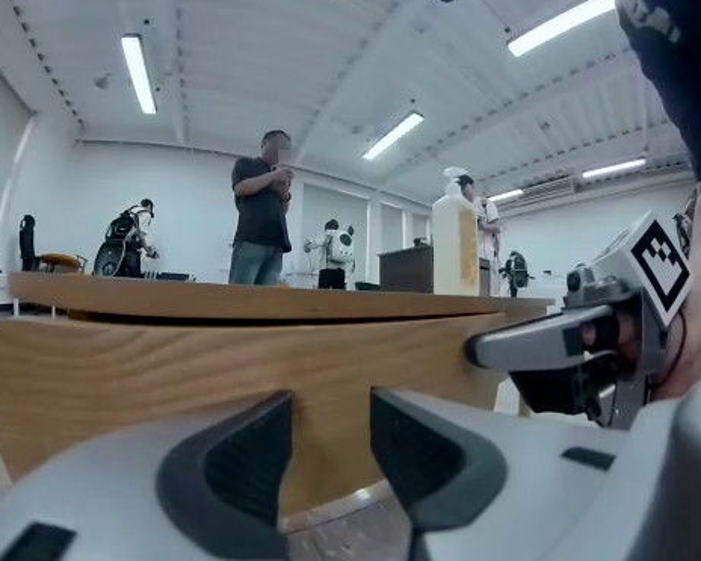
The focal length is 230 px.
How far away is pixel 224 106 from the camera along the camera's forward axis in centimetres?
240.1

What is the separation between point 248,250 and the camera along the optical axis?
4.314 feet

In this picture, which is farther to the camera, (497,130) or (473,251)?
(497,130)

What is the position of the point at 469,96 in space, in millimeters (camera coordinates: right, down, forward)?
(1555, -2332, 2302)

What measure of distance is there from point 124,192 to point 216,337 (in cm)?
436.4

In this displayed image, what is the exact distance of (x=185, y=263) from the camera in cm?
295.8

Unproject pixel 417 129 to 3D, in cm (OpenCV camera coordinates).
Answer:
(105.7, -229.2, 307.8)

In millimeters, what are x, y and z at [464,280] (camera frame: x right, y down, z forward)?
(243, 0, 465)

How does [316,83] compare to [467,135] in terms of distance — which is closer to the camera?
[316,83]

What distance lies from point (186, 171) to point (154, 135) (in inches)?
32.84

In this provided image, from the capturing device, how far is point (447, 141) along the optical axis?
323.0 centimetres

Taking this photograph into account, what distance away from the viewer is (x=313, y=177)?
415.0 centimetres

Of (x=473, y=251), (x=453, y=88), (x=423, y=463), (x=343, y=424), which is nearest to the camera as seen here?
(x=423, y=463)

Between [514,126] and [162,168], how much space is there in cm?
547.8

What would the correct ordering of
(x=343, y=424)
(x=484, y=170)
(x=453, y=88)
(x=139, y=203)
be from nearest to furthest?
(x=343, y=424) < (x=453, y=88) < (x=139, y=203) < (x=484, y=170)

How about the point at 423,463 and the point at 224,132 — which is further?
the point at 224,132

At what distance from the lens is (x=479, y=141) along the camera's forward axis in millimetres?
3189

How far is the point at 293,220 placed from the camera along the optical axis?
3.904 m

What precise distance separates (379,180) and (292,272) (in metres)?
2.797

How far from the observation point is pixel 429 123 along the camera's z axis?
9.575 feet

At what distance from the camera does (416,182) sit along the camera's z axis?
186.73 inches

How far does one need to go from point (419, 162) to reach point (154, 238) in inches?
179.76

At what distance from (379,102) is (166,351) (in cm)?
346.5
